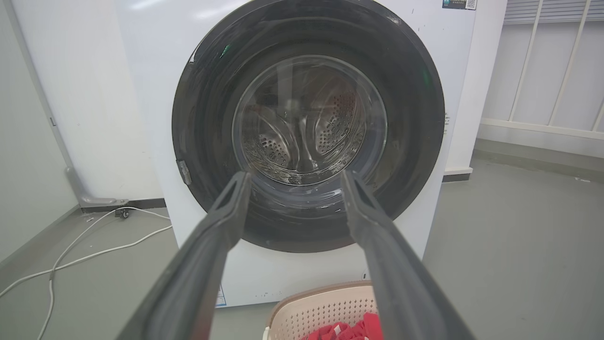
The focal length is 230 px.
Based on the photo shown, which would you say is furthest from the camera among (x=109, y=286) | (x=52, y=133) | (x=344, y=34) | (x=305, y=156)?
(x=52, y=133)

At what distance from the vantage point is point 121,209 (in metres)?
1.064

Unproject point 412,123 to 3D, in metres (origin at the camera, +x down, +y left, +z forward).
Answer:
(-0.077, -0.211, 0.431)

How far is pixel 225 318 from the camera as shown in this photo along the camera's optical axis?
0.619m

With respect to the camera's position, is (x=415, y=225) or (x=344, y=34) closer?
(x=344, y=34)

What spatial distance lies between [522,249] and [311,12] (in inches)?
41.42

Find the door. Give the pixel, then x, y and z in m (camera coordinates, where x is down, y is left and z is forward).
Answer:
(296,175), at (0.026, 0.008, 0.540)

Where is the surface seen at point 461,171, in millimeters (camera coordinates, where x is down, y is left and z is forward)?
(39, -874, 1234)

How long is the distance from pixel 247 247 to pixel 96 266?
0.687m

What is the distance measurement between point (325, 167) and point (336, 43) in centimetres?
26.4

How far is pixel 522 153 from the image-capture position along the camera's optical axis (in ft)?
4.863

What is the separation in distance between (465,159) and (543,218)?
410 millimetres

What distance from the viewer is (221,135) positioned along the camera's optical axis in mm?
432

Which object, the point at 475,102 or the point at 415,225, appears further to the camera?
the point at 475,102

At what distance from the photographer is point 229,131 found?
441 millimetres

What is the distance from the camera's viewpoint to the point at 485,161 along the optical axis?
1466 millimetres

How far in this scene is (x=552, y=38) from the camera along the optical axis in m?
1.295

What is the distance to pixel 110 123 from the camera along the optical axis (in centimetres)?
94.8
